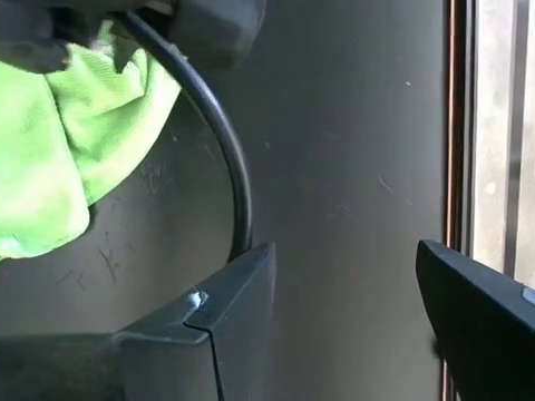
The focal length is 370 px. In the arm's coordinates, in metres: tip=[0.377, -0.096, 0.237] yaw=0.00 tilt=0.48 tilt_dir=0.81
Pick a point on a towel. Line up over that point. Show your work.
Towel: pixel (33, 167)
Spot straight below the gripper: (245, 214)
Gap right in the picture ~ -0.153 m
Gap up in the picture ~ 0.037 m
Picture right, in the arm's axes = (cos(yaw), sin(yaw)) = (cos(0.00), sin(0.00)) = (1.000, 0.000)
Picture up, in the arm's axes = (-sin(yaw), cos(yaw)) = (0.000, 1.000)
Move = gap right * picture right + gap up * picture up = -0.153 * (1.000, 0.000) + 0.037 * (0.000, 1.000) = (-0.153, 0.037) m
Target = tip + move = (0.377, -0.096) + (-0.153, 0.037) = (0.224, -0.059) m
Length of the move = sqrt((-0.153)**2 + 0.037**2) = 0.157 m
Already lined up (within 0.02 m)? 0.157 >= 0.02, so no
